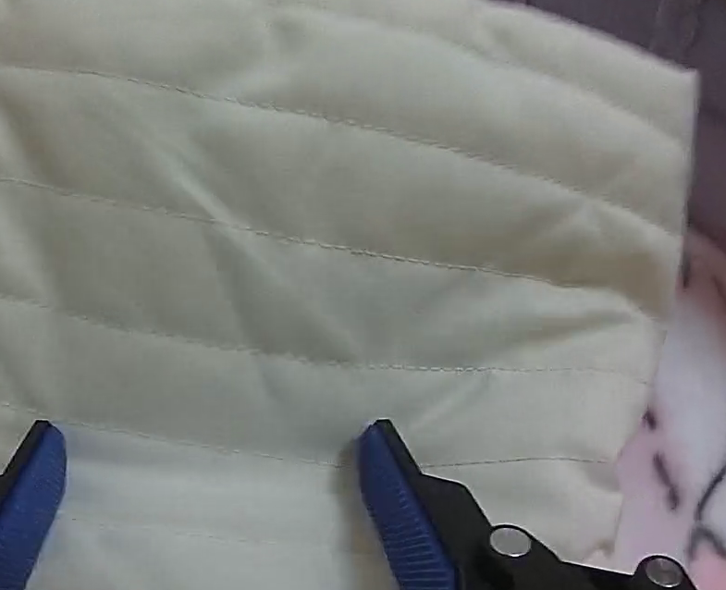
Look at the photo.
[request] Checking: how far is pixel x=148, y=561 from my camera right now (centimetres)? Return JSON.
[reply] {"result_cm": 9.6}
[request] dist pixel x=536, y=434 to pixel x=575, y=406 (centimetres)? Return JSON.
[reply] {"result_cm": 1.3}
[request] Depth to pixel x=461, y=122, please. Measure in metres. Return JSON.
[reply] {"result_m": 0.128}
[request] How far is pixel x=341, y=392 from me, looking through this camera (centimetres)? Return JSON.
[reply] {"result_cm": 12.1}
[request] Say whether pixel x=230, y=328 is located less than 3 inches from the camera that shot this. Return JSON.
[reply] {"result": false}
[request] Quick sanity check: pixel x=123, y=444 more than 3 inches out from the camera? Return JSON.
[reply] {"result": true}
